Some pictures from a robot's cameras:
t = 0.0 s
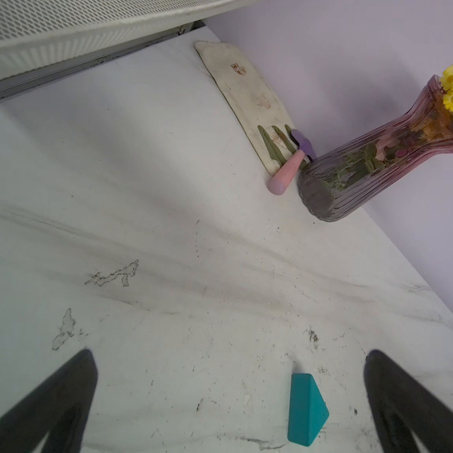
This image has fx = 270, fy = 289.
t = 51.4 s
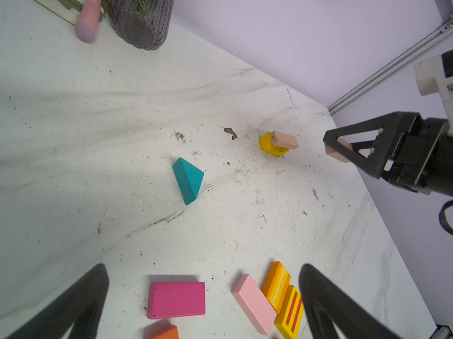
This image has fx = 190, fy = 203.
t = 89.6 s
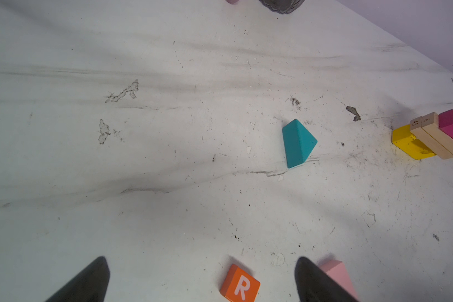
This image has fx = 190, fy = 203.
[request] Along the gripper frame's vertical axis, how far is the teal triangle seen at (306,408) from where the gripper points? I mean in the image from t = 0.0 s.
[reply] Down by 19.9 cm.
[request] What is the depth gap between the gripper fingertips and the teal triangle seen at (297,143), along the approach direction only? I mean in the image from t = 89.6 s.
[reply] ~16.4 cm.
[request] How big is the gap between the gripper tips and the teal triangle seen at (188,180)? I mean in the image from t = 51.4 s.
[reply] ~16.4 cm.
